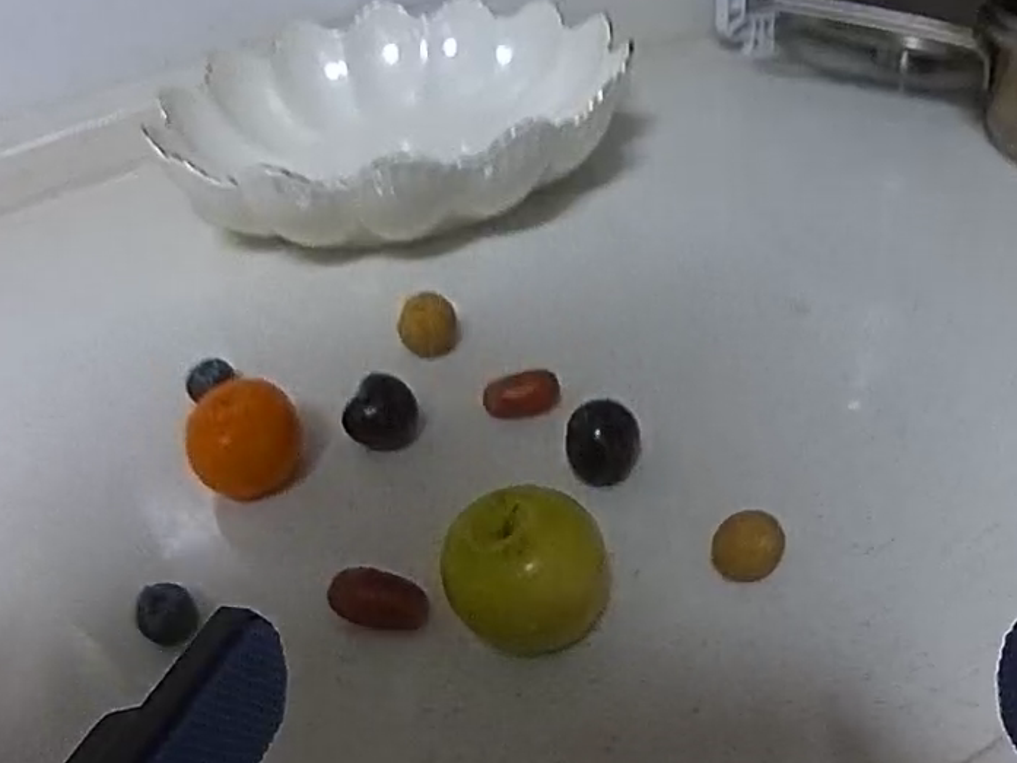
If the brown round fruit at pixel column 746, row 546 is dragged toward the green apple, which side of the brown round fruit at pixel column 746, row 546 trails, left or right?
Right.
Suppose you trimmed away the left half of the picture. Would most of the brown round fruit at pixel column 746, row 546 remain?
Yes.
